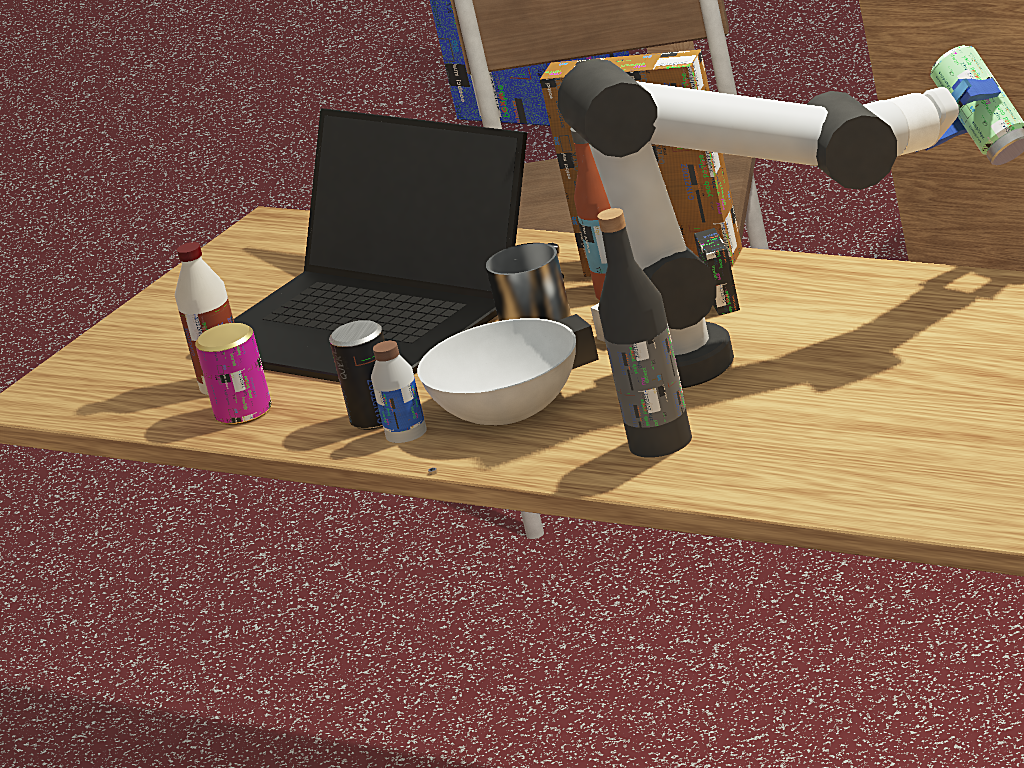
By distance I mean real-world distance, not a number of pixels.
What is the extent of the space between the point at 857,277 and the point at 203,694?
5.235 ft

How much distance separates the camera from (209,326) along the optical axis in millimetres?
5775

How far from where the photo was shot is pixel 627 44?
23.517 ft

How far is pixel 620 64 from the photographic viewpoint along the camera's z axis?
18.945 ft

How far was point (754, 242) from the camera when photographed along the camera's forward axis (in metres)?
7.282

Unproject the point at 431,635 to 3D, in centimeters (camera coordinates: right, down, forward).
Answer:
(-12.2, 38.0, 691.7)

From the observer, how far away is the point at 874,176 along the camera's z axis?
5.431 meters

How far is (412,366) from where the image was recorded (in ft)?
18.837

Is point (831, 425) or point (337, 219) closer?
point (831, 425)

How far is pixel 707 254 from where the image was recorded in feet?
18.620

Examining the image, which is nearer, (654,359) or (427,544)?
(654,359)

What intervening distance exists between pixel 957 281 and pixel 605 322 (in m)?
0.548

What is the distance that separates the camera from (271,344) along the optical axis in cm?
589.3

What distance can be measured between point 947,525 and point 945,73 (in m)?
0.739

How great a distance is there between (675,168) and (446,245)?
33.4 centimetres

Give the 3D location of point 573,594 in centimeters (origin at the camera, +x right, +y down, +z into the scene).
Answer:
(9.3, 31.9, 693.9)

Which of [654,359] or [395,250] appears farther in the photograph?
[395,250]

